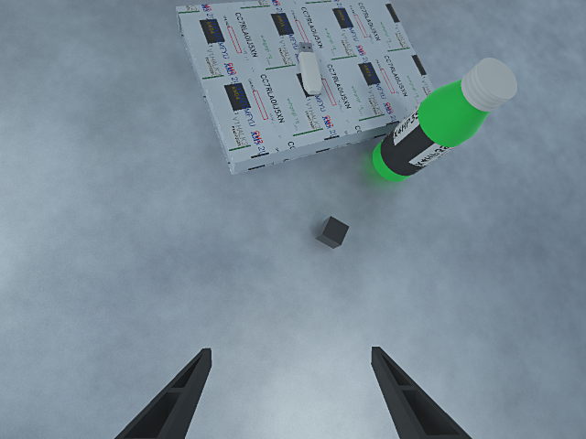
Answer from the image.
Could you check which is nearer to the camera, the bottle @ column 444, row 120 or the block @ column 332, row 232? Format: JSON
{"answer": "bottle"}
Which one is more distant from the lens: point column 99, row 283 or the plug @ column 309, row 69? Format: JSON
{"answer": "plug @ column 309, row 69"}
If I drew a straight line from the book @ column 271, row 81 to the bottle @ column 444, row 120, how long would it be? Use millimetres. Format: JSON
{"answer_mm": 142}
For point column 221, row 30 and point column 40, row 390, how much farther from the camera is the first? Use millimetres. Format: JSON
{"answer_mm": 73}
Please compute the straight-line distance between the plug @ column 309, row 69 and the block @ column 332, row 232. Use millimetres. Format: JSON
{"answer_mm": 145}
Would you say the book @ column 271, row 81 sits under 500 mm away from the camera? Format: JSON
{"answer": true}
